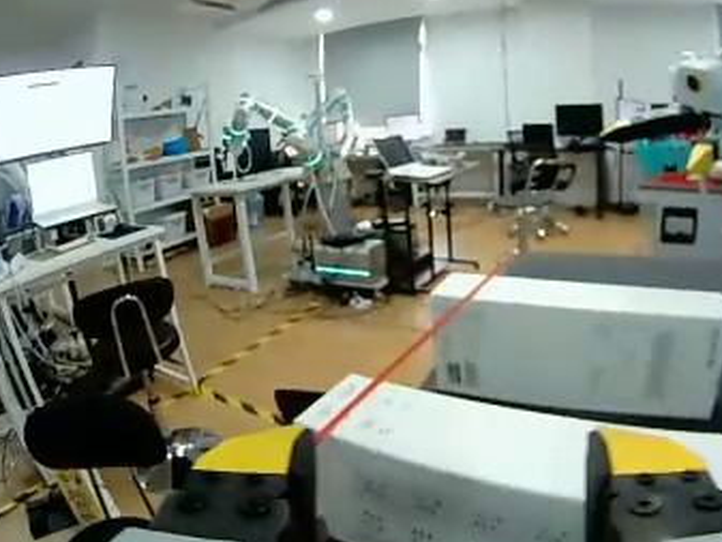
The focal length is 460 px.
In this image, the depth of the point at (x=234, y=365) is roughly 218 centimetres.
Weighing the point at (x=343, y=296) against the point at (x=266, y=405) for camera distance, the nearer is the point at (x=266, y=405).
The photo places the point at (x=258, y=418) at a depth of 173 centimetres.
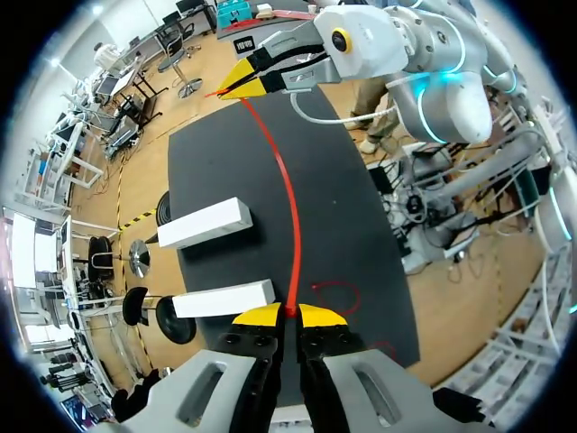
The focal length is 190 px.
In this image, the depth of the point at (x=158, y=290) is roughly 135 centimetres.
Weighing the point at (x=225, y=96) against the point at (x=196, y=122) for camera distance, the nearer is the point at (x=225, y=96).
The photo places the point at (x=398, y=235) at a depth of 113 centimetres.
